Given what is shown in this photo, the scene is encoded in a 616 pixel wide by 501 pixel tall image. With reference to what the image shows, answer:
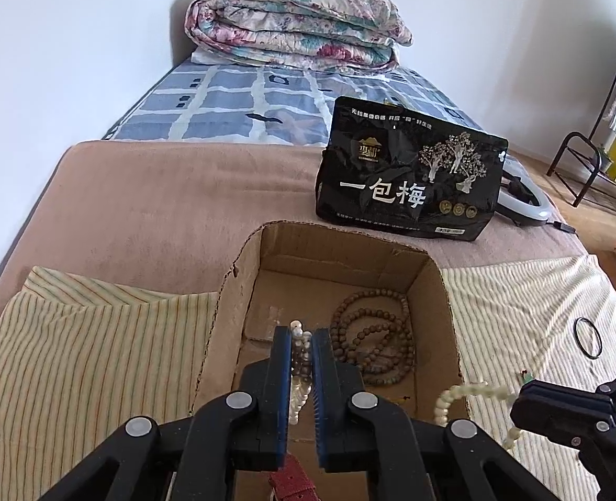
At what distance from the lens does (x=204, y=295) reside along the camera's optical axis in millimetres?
284

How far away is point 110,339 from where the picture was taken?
0.232 metres

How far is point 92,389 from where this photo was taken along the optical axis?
197 millimetres

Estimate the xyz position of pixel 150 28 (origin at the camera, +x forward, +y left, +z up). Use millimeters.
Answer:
(613, 400, 577)

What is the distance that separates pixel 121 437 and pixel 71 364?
217 mm

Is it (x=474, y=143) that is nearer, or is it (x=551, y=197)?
(x=474, y=143)

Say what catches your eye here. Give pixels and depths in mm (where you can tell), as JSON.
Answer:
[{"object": "black snack bag", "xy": [408, 177], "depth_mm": 367}, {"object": "pearl necklace", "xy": [297, 386]}, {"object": "pale green bead bracelet", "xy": [459, 393]}, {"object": "open cardboard box", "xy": [441, 303], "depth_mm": 253}, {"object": "black ring", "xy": [587, 337]}]

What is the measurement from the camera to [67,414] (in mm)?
176

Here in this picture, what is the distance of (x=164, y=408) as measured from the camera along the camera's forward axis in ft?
0.673

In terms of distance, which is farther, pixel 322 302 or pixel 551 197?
pixel 551 197

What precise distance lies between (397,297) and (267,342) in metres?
0.135

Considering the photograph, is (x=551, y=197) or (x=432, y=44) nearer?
(x=432, y=44)

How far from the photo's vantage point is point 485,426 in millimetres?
232

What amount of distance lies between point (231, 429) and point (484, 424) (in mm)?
271

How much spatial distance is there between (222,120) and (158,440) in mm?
610

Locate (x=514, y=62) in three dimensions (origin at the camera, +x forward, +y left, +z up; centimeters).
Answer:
(132.6, -118.0, 107.3)

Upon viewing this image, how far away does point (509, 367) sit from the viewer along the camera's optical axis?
0.917ft

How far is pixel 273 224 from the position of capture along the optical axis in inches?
11.02
